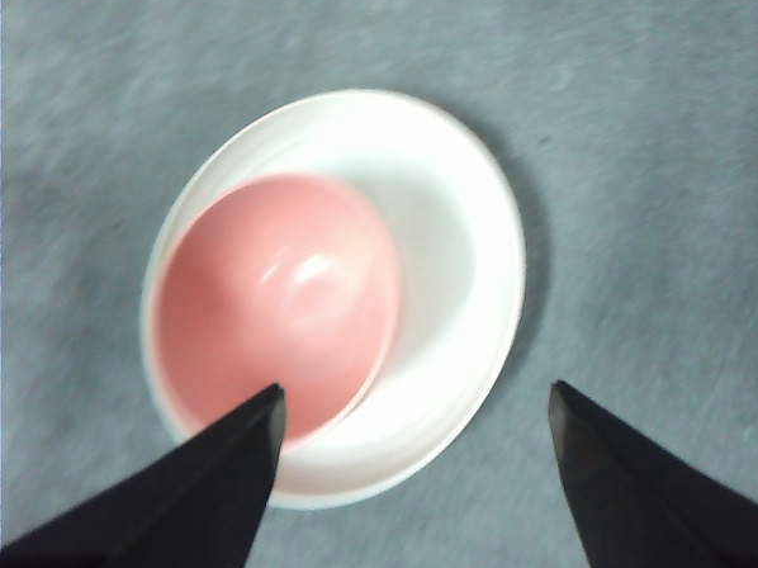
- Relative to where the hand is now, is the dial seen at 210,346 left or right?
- There isn't a dial in this view.
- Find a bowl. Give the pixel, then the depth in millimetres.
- 273,306, 310 millimeters
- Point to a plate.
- 462,242
